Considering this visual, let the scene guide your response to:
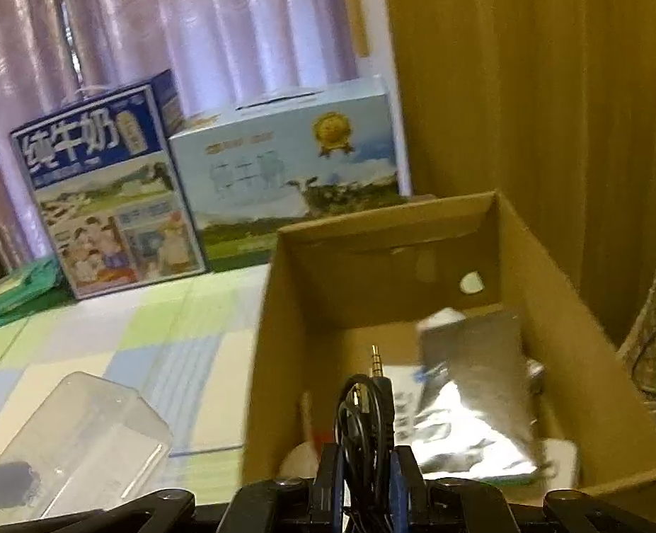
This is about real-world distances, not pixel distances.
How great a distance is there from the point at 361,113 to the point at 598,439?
45.9 centimetres

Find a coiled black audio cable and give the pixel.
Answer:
[367, 408]

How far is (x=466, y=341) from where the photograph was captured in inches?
15.88

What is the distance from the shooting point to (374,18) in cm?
86.1

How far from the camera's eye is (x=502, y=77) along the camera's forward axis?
74.0 centimetres

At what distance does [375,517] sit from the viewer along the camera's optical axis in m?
0.117

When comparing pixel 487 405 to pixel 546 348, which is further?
pixel 546 348

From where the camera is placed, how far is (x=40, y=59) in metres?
1.413

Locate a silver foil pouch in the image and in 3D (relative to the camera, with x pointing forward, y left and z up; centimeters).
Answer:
(473, 401), at (34.6, -10.0, -9.2)

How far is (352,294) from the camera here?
53.4 centimetres

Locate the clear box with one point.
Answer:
(77,454)

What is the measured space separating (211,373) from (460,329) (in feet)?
0.881

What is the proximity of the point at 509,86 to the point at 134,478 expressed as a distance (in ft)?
2.481

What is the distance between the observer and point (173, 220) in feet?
2.282

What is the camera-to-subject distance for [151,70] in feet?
4.935

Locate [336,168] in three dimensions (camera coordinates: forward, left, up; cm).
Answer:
(65.8, -1.0, 12.2)

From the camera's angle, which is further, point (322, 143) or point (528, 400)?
point (322, 143)

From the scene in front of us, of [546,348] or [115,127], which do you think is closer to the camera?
[546,348]

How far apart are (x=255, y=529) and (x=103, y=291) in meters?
0.747

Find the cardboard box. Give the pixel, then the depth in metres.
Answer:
(587, 366), 0.313 metres

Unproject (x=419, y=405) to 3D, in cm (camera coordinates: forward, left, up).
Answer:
(36.6, -6.5, -9.8)
